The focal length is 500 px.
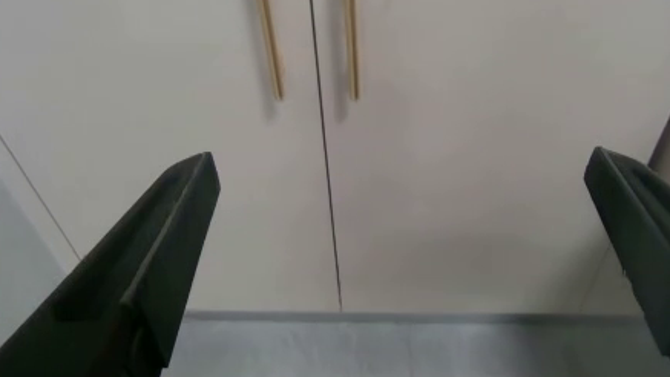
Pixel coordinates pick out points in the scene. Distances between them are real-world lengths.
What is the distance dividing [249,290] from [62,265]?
298mm

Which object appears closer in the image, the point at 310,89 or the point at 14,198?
the point at 310,89

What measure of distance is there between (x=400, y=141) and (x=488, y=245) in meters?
0.240

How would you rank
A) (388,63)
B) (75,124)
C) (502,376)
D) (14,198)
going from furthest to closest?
(502,376)
(14,198)
(75,124)
(388,63)

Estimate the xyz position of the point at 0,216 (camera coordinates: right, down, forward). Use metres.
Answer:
(-0.454, 0.038, 0.702)

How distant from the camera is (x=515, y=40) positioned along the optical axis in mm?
509

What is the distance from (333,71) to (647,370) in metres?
0.789

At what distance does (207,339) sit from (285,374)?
0.172 meters

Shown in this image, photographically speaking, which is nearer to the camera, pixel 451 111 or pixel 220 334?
pixel 451 111

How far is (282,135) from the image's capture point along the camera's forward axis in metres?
0.615

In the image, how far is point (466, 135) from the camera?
0.597 m

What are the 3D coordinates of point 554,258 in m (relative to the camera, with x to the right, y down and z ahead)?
(0.335, 0.107, 0.746)

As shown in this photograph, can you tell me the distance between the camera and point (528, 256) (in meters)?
0.747

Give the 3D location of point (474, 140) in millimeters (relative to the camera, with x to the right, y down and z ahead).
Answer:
(169, -59, 601)

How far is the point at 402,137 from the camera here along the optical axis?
60.5 cm

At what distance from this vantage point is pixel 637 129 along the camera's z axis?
574 mm

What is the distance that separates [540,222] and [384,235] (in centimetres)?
22.3

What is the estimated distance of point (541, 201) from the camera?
0.664m

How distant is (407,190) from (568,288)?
1.162 ft

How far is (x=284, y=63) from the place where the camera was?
54.7 centimetres

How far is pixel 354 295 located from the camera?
83.9 cm

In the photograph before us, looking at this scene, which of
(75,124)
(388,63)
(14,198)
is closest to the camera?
(388,63)

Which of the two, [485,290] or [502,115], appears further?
[485,290]
